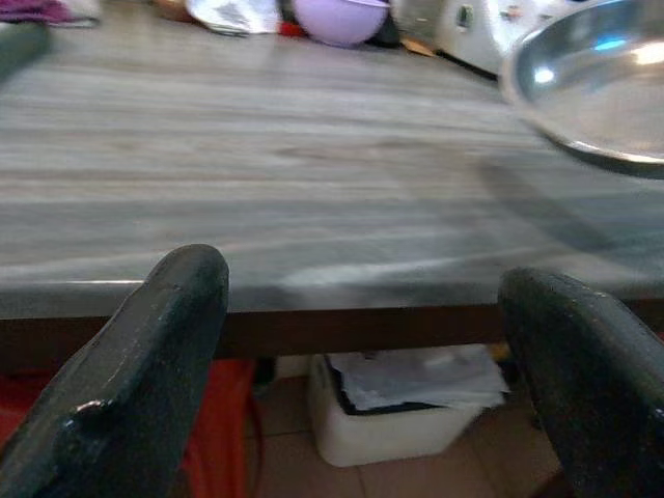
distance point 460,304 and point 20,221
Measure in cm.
18.1
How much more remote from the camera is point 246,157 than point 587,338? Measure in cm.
16.7
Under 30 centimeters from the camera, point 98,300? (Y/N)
Y
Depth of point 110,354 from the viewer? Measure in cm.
6.1
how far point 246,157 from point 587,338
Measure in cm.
20.3
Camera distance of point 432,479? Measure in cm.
83.8
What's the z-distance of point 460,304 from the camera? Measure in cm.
19.1
